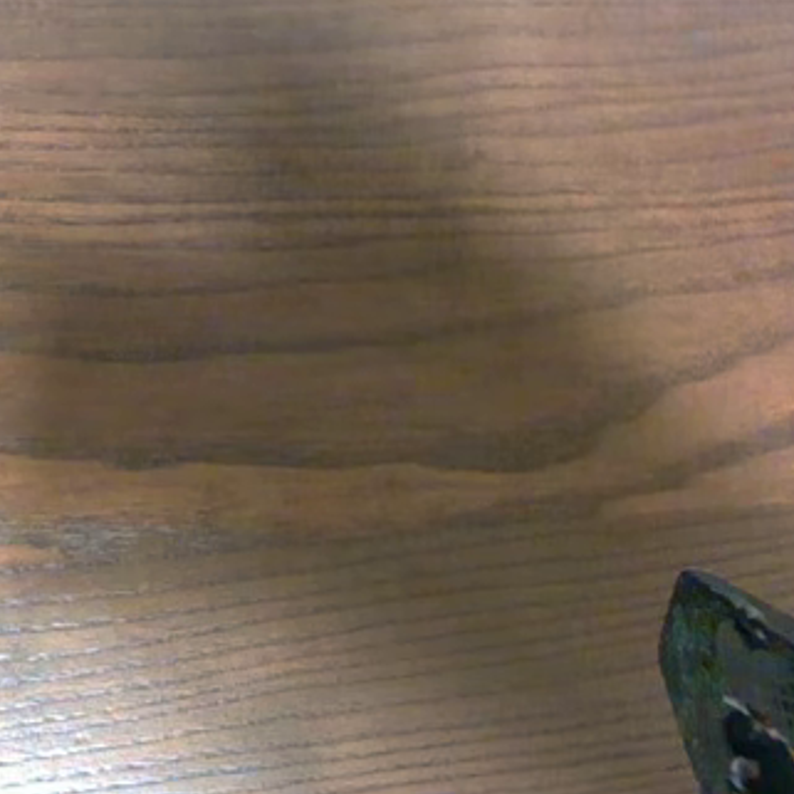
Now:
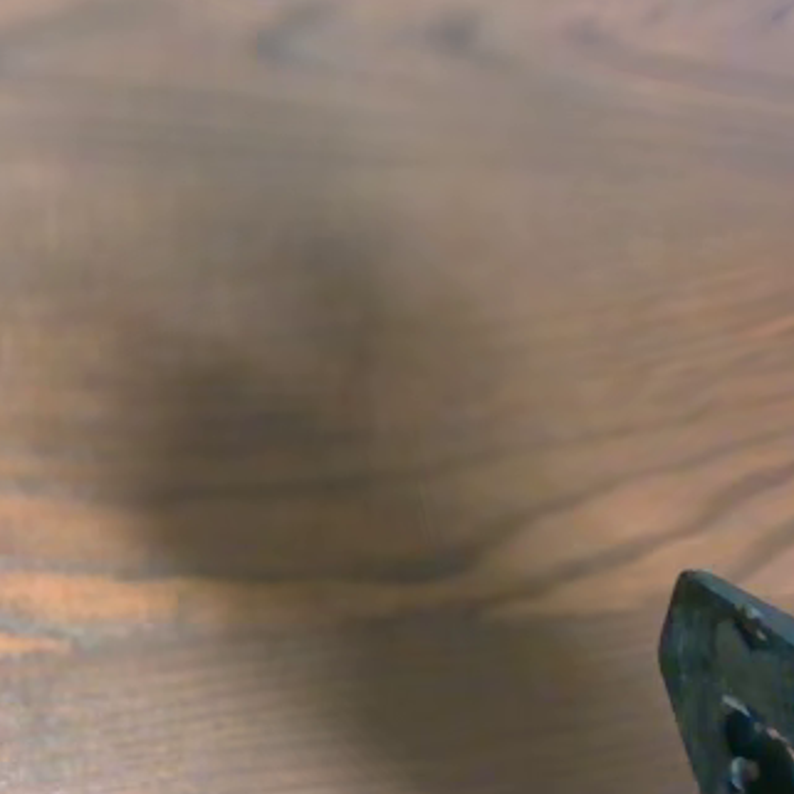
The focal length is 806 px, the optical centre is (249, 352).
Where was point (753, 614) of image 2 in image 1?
on the gripper
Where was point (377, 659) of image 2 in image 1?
[471, 570]
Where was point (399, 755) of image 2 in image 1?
[499, 693]
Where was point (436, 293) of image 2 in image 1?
[551, 79]
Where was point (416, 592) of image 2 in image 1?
[522, 482]
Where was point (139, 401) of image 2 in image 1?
[147, 220]
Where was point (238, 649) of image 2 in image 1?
[289, 558]
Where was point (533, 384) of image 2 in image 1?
[675, 208]
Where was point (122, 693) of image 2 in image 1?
[133, 619]
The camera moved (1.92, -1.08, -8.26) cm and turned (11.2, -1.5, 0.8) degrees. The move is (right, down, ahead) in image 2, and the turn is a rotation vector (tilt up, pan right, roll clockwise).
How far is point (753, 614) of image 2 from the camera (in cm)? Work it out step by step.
In image 1: it moves with the camera, so can't triangulate
Depth ≈ 8.0 cm
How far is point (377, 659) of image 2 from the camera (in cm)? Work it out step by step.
In image 1: (471, 570)
Lens distortion: small
Corrected for the turn = (471, 570) rotated by (-11.2, 1.5, -0.8) degrees = (516, 750)
Parallax in x = 516 − 377 = 139 px
Pixels from centre = 516 − 249 = 267 px
Depth = (focal length × move right − pixels from centre × move ahead) / parallax = (806 × 1.92 − 267 × (-8.26)) / 139 = (1547.52 − (-2205.42)) / 139 = 3752.94 / 139 = 27.0 cm
